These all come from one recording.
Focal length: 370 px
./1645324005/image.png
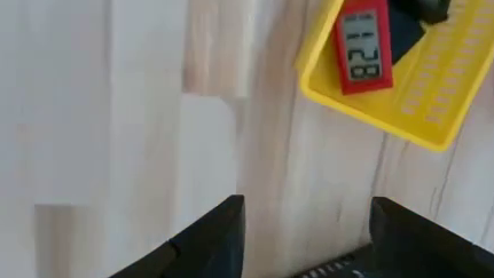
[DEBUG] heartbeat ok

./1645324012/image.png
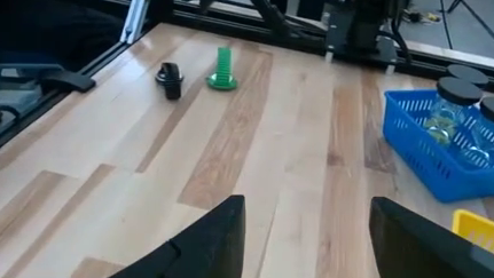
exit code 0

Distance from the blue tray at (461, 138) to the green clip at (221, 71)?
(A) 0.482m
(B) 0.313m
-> B
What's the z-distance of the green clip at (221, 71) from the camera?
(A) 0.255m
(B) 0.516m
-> B
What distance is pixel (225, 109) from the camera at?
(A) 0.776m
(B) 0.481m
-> B
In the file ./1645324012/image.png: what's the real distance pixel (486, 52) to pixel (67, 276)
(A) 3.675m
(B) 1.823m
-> A
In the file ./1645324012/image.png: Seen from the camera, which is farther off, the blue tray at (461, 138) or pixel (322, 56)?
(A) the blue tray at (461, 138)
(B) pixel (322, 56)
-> B
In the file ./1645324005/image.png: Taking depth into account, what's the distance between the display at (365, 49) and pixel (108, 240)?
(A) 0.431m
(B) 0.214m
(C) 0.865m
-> B
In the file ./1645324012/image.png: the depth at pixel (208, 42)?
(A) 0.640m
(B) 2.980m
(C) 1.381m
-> A
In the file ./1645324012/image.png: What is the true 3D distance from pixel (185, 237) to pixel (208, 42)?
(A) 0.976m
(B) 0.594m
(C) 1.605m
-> B
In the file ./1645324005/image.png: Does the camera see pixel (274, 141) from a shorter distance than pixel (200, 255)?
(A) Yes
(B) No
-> B
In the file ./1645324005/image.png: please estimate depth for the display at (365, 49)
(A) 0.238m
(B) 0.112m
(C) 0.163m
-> A
